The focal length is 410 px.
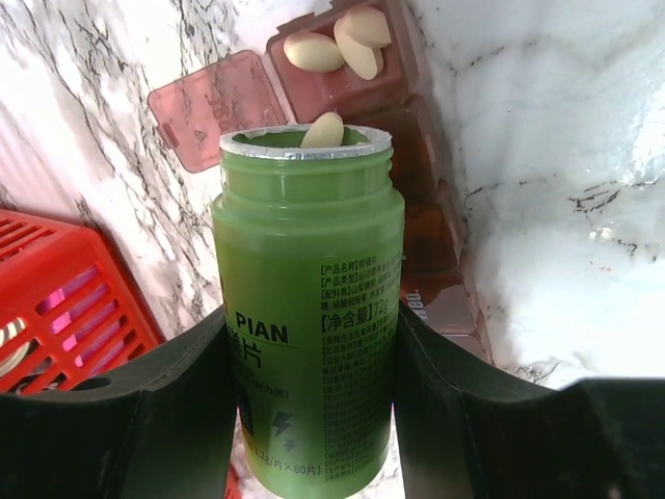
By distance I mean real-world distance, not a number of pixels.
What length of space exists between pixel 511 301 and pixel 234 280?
4.55 inches

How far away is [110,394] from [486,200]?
12.3cm

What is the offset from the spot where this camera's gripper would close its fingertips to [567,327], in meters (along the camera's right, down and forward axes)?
(0.097, 0.010, 0.009)

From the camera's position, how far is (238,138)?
100 millimetres

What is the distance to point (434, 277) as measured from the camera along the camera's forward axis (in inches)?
5.53

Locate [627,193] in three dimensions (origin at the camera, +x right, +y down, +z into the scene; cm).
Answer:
(8.7, -1.8, 12.0)

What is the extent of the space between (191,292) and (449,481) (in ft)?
0.714

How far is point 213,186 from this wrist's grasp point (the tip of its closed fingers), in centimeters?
8.3

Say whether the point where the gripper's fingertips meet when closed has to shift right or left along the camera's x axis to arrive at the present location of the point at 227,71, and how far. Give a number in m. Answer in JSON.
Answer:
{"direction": "left", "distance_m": 0.026}

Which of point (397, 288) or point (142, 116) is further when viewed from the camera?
point (142, 116)

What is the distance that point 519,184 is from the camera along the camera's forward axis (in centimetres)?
13.2

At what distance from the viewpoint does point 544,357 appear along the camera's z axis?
17.1cm

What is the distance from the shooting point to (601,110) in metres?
0.110

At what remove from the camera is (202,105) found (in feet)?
0.407

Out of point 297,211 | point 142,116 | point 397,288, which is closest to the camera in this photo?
point 297,211

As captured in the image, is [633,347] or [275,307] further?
[633,347]

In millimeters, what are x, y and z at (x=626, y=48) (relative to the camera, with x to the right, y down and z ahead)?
(73, -51, 100)

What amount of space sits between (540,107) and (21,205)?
1.060ft

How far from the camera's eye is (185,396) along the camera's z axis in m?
0.085

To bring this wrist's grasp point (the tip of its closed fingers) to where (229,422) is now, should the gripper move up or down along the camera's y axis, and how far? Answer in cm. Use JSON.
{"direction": "down", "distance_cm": 3.0}

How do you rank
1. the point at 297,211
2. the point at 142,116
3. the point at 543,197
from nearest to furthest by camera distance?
the point at 297,211, the point at 543,197, the point at 142,116

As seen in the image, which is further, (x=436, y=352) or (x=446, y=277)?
(x=446, y=277)

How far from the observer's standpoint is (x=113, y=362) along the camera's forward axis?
0.865 feet

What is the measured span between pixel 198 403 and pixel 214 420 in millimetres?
14

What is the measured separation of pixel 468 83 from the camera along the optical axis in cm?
12.0

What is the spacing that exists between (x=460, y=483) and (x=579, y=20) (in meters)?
0.110

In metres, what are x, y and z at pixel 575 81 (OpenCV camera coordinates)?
(0.065, -0.047, 0.109)
